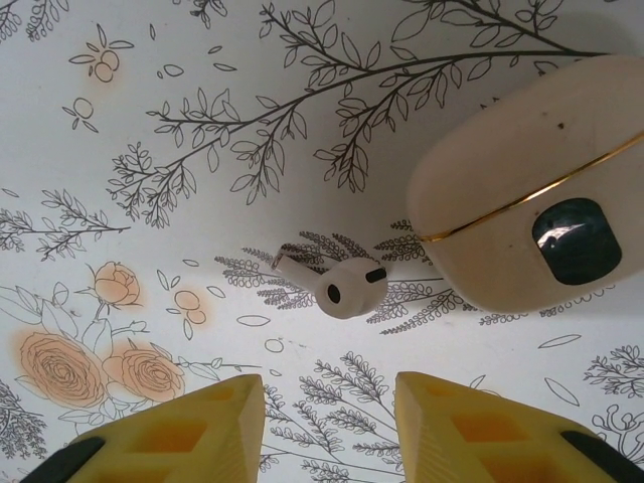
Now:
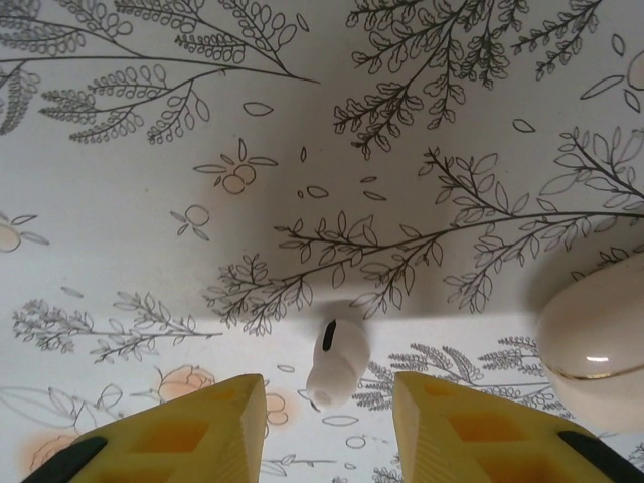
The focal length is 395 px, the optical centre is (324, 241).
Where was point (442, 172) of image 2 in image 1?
[282, 30]
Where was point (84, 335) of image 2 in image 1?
[28, 234]
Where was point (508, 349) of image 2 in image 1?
[405, 235]
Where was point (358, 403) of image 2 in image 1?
[265, 300]
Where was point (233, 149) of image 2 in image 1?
[95, 36]
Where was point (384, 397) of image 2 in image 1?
[289, 295]
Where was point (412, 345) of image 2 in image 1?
[301, 233]
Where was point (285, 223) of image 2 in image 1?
[154, 107]
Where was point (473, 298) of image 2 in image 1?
[350, 174]
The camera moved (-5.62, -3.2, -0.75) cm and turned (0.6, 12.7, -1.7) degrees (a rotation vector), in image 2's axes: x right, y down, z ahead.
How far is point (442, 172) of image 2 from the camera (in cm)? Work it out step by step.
In image 1: (282, 30)
Lens distortion: small
With the camera's turn undone = (282, 30) rotated by (-0.6, -12.7, 1.7) degrees = (197, 23)
Parallax in x = 197 - 442 = -245 px
Pixels from centre = 197 - 324 = -127 px
Depth = (focal length * move right - pixels from centre * move ahead) / parallax = (395 * (-5.62) - (-127) * (-0.75)) / (-245) = (-2219.9 - 95.25) / (-245) = -2315.15 / (-245) = 9.4 cm
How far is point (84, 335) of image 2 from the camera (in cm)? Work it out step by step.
In image 1: (28, 234)
Lens distortion: small
With the camera's turn undone = (28, 234) rotated by (-0.6, -12.7, 1.7) degrees = (-139, 225)
Parallax in x = -139 - 84 = -223 px
Pixels from centre = -139 - 324 = -463 px
Depth = (focal length * move right - pixels from centre * move ahead) / parallax = (395 * (-5.62) - (-463) * (-0.75)) / (-223) = (-2219.9 - 347.25) / (-223) = -2567.15 / (-223) = 11.5 cm
